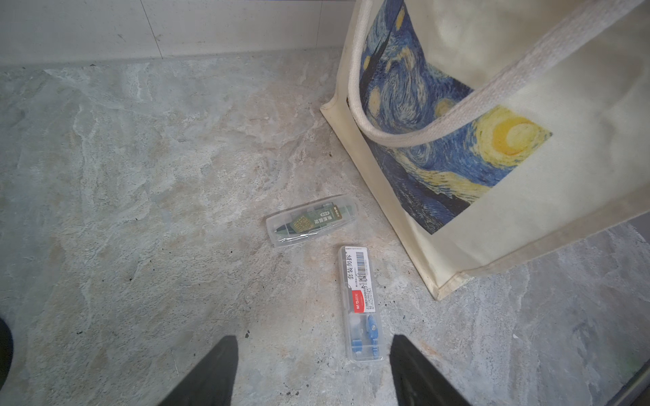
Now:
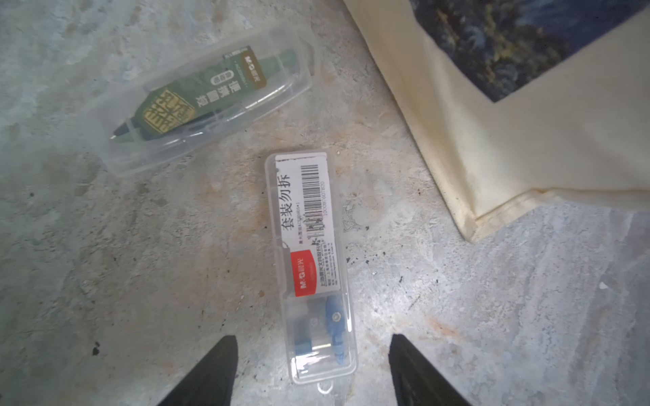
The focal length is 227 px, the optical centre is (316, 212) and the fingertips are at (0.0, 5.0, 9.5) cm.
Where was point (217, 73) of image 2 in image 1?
[322, 212]
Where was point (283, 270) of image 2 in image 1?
[347, 298]
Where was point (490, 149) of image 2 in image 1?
[436, 252]
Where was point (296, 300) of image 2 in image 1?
[354, 314]
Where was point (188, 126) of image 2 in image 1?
[310, 230]
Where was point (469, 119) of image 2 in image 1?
[425, 240]
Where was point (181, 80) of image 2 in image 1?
[308, 212]
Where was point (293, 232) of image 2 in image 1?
[353, 280]
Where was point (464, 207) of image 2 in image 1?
[431, 282]
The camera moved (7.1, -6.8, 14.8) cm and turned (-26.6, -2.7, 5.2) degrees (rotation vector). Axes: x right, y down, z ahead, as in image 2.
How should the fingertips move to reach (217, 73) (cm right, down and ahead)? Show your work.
Match in image 1: (322, 212)
Lens distortion: small
With the camera's turn undone = (322, 212) rotated by (26.6, 2.7, -5.2) degrees = (329, 97)
Disparity in x = 329 - 217 = 112 px
Pixels from centre = 329 - 316 = 13 px
Depth = (focal length × move right - pixels from centre × move ahead) / disparity = (227 × 7.1 - 13 × 14.8) / 112 = (1611.7 - 192.4) / 112 = 1419.3 / 112 = 12.7 cm
Right of the camera ≈ -5.5 cm
Down from the camera ≈ -7.3 cm
From the fingertips = (right, down, depth) - fingertips = (-5.5, -7.3, 12.7) - (0.0, 5.0, 9.5) = (-5.5, -12.3, 3.2) cm
Between the fingers? no
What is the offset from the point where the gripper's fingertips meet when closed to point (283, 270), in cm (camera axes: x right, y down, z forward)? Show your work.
Match in image 1: (347, 298)
Lens distortion: small, but non-square pixels can throw off triangulation
Estimated depth ≈ 12.9 cm
Right of the camera ≈ -1.8 cm
Down from the camera ≈ 3.0 cm
From the fingertips = (right, down, depth) - fingertips = (-1.8, 3.0, 12.9) - (0.0, 5.0, 9.5) = (-1.8, -2.0, 3.4) cm
Between the fingers? no
